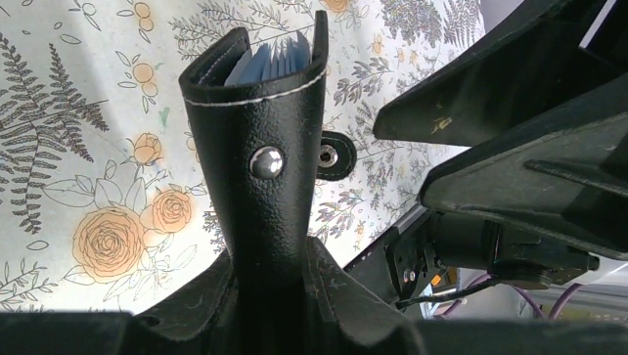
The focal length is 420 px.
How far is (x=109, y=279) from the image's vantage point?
218mm

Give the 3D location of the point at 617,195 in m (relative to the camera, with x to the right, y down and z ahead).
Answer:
(0.107, 0.006, 0.156)

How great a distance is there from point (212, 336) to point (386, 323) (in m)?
0.031

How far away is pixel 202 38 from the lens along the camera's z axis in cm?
27.2

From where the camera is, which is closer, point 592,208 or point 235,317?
point 235,317

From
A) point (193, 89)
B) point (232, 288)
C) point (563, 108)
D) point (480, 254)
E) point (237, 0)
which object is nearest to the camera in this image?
point (193, 89)

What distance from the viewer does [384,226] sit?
43.0 cm

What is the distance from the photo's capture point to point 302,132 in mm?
82

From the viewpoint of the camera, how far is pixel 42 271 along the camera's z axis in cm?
19.3

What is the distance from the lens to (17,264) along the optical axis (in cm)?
18.5

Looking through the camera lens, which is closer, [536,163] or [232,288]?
[232,288]

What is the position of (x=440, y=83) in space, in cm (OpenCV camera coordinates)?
(5.1, -3.8, 17.5)

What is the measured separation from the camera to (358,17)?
0.408 metres

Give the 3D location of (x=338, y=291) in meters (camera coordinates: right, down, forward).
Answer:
(0.005, 0.025, 0.092)

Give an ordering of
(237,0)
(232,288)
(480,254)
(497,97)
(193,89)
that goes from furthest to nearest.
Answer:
(480,254) > (237,0) > (497,97) > (232,288) > (193,89)

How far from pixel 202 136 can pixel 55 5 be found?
0.185 meters

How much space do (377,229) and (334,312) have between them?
1.133 feet

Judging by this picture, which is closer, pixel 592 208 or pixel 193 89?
pixel 193 89

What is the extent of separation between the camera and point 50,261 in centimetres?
19.6

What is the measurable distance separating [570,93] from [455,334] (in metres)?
0.184

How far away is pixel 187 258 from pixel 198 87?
0.664ft

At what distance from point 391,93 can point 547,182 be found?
0.315 metres

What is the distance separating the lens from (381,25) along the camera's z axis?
0.441 m
